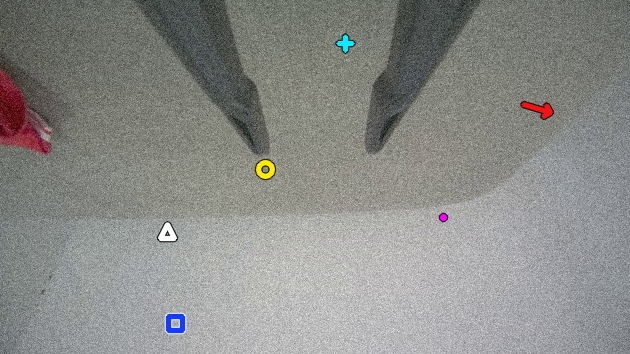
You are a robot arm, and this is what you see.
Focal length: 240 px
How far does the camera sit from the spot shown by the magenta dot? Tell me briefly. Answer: Close to 63.6 centimeters.
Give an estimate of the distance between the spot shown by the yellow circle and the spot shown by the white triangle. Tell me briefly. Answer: ~49.2 centimeters
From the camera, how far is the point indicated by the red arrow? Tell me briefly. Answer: Close to 28.4 centimeters.
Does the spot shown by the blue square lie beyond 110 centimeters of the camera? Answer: No
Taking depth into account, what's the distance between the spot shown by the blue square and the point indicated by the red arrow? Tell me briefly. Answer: approx 75.1 centimeters
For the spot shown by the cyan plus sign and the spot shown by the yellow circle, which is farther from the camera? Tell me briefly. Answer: The spot shown by the yellow circle is more distant.
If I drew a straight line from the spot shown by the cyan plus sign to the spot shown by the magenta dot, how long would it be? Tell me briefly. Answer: Approximately 57.4 centimeters.
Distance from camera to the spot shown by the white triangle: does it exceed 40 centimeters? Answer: Yes
